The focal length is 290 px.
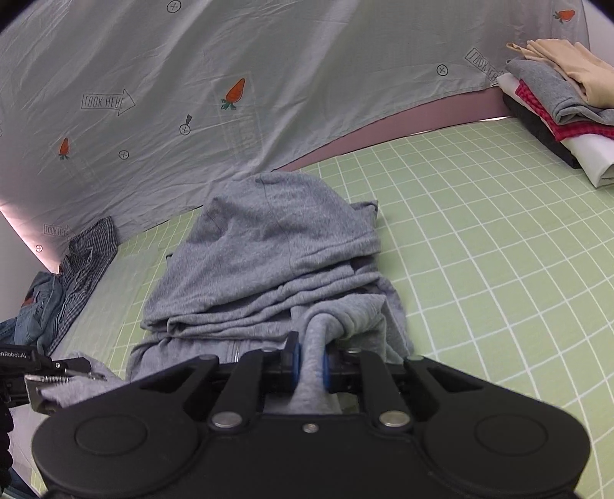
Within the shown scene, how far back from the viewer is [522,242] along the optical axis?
0.877ft

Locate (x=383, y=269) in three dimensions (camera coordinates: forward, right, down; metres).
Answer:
(0.315, 0.079, 0.003)

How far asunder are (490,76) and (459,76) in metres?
0.083

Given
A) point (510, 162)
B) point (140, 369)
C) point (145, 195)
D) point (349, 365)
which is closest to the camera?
point (349, 365)

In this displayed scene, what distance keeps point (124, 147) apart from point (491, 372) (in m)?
0.779

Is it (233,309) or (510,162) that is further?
(510,162)

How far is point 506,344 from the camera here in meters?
0.204

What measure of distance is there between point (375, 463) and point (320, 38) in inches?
22.54

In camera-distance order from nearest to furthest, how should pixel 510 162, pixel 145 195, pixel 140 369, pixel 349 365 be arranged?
pixel 349 365 < pixel 140 369 < pixel 510 162 < pixel 145 195

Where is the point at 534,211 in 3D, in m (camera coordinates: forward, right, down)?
(0.288, 0.290, -0.072)

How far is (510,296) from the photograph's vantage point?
0.232 m

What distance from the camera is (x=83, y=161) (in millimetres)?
518

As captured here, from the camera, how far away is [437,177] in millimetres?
402

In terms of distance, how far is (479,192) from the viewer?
13.69 inches

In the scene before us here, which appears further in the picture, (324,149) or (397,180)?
(324,149)

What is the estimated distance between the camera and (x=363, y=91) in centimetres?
49.8

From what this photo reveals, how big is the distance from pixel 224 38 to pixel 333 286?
482 millimetres

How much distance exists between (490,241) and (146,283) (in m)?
0.561

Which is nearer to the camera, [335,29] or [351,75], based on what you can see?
[335,29]

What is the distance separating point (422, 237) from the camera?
0.327 metres

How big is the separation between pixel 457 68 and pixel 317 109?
13.00 inches

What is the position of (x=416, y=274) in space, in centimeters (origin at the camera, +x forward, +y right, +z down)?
(29.5, 11.0, 0.9)

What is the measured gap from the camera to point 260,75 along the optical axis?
44.8 cm
